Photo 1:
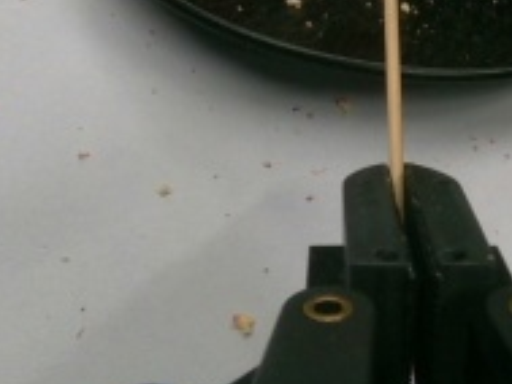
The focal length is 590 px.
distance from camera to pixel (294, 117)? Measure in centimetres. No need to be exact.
17
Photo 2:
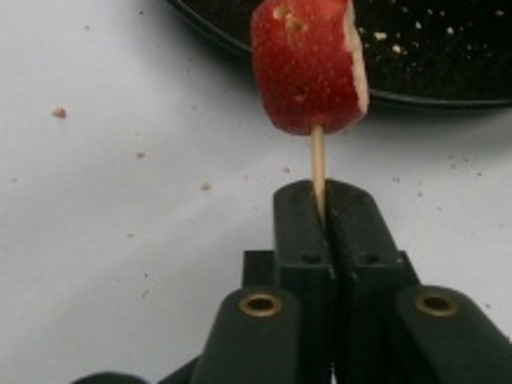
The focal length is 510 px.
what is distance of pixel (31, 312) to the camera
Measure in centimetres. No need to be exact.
13
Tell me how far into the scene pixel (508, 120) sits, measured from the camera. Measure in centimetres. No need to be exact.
19
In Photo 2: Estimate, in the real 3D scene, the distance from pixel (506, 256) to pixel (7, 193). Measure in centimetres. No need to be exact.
15
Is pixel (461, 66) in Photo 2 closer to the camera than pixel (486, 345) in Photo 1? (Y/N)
N
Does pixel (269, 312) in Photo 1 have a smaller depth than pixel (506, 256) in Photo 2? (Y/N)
Y
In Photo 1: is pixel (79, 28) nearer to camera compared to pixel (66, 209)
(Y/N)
N
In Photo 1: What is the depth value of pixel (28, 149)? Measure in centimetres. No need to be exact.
16
